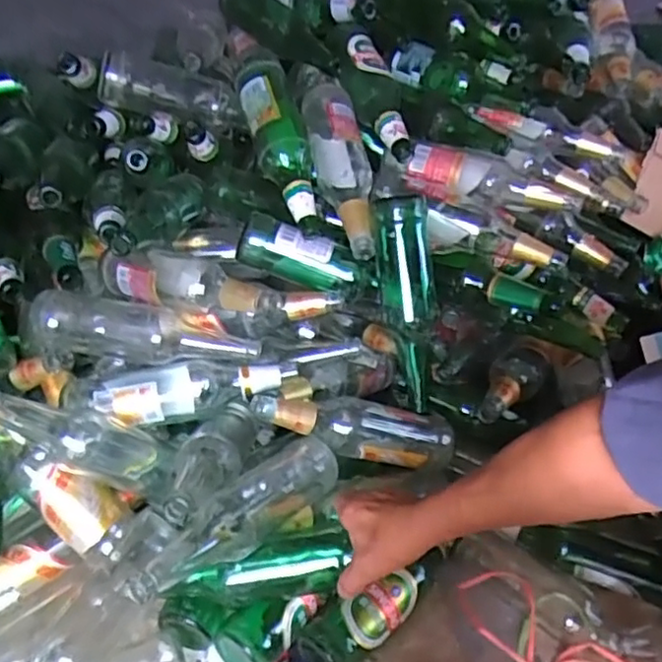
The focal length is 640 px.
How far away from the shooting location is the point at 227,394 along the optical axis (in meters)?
0.741

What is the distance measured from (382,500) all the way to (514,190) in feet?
1.448

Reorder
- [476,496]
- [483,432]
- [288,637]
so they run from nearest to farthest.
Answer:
[476,496] → [288,637] → [483,432]

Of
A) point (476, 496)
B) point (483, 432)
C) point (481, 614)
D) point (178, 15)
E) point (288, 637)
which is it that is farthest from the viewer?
point (178, 15)

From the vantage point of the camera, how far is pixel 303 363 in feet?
2.533

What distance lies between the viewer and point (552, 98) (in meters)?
1.076

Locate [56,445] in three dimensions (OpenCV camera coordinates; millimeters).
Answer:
(-288, 120, 670)

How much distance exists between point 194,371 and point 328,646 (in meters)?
0.331

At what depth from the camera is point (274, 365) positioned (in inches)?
29.55

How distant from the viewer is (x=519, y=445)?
17.98 inches

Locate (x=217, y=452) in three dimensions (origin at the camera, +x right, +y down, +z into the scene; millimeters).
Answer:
(-119, 128, 669)

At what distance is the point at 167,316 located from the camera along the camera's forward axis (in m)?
0.769

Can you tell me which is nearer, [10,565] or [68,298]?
[10,565]

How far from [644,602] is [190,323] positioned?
2.100 feet

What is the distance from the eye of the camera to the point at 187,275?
741 millimetres

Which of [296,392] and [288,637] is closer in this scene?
[288,637]

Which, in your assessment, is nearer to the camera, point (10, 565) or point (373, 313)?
point (10, 565)

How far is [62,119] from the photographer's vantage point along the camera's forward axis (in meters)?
0.859

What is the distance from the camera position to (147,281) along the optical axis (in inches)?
29.51

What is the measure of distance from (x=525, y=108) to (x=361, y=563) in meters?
0.623

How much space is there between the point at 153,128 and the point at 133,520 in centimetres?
49.5

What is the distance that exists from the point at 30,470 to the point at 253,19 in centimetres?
72.6

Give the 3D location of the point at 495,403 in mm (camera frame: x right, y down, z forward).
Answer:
(191, 84, 743)
